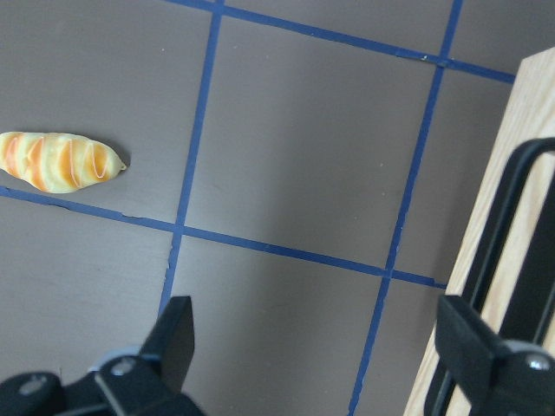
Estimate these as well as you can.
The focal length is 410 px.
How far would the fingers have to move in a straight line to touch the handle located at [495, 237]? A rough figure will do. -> It's 10 centimetres.
